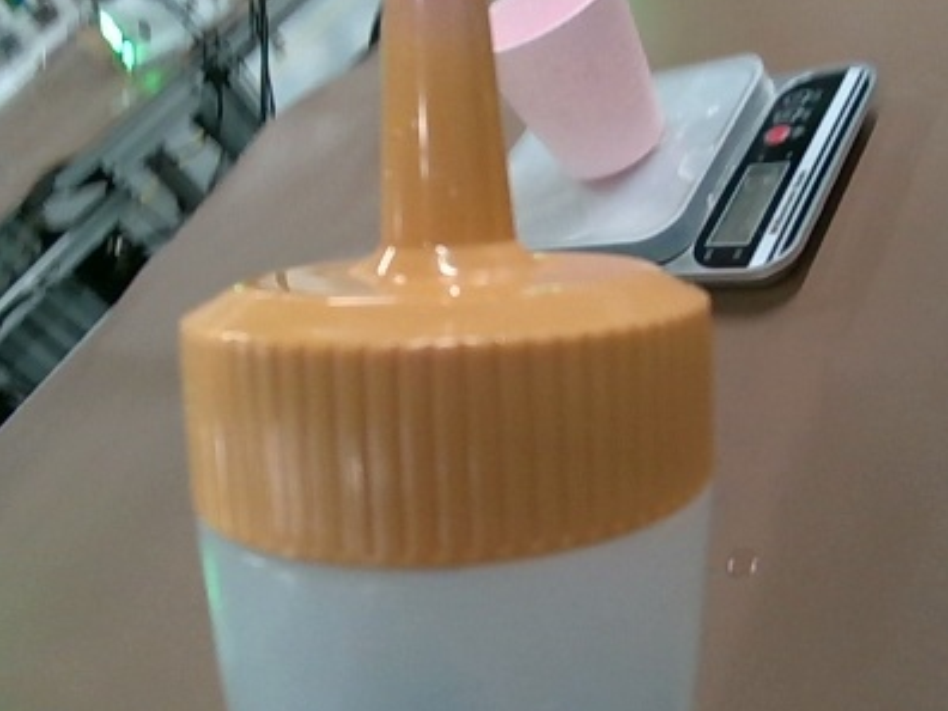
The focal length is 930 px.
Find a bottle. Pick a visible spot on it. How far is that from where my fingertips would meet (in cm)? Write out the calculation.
Where the fingertips would meet: pixel (517, 698), depth ≈ 16.4 cm
Bottle: pixel (456, 575), depth ≈ 7.2 cm
Forward = object depth - fingertip depth = 7.2 - 16.4 = -9.2 cm
Right of the fingertips ≈ 0.1 cm
Down from the fingertips ≈ -4.3 cm
Distance = √(forward² + right² + down²) = √((-9.2)² + 0.1² + (-4.3)²) = 10.2 cm
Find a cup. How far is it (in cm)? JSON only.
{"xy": [578, 68], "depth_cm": 40.7}
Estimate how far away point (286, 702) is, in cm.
7.8
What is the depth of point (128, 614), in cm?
46.5
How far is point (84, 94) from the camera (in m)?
1.667
